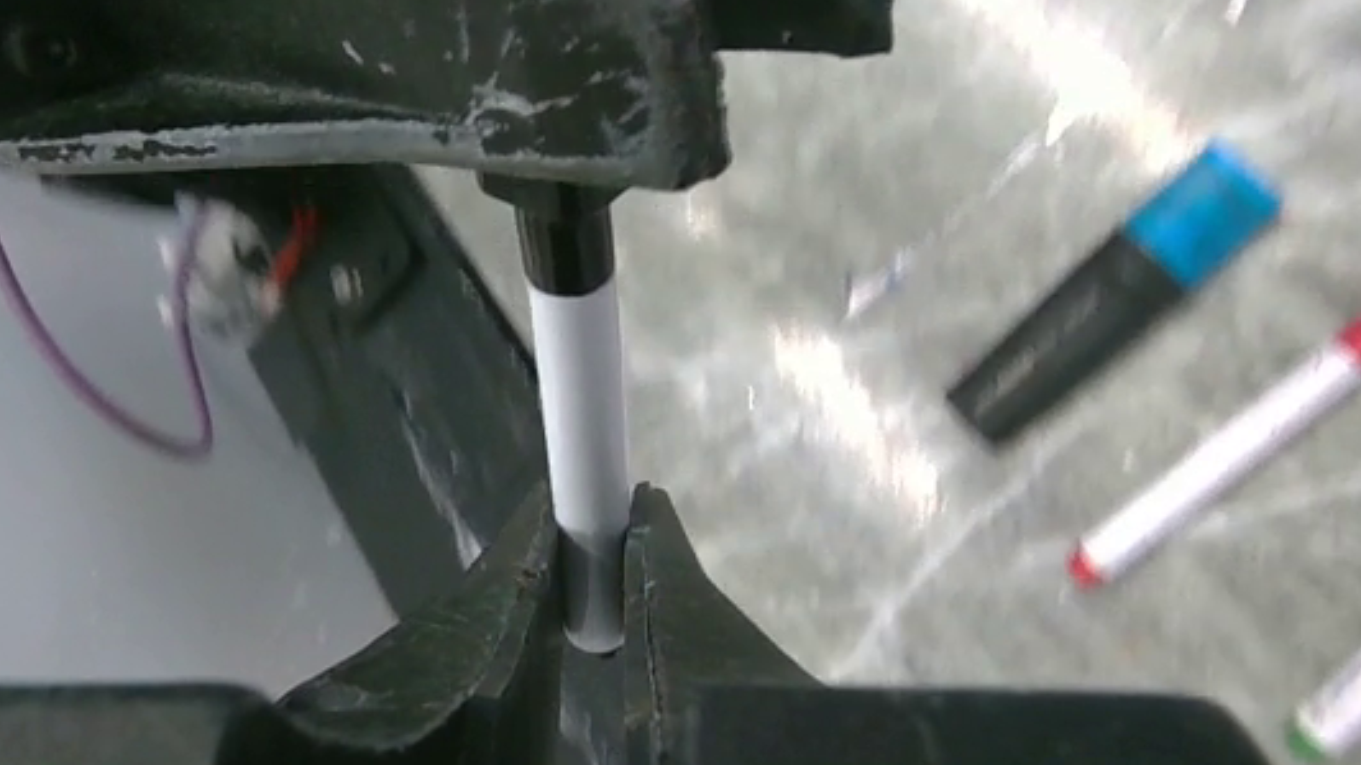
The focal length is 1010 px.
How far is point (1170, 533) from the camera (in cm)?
28.8
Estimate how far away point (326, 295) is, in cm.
47.3
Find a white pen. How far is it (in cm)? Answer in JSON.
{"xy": [576, 415], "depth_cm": 11.8}
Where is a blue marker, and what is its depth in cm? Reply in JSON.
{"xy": [1109, 292], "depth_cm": 28.8}
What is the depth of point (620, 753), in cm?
37.4
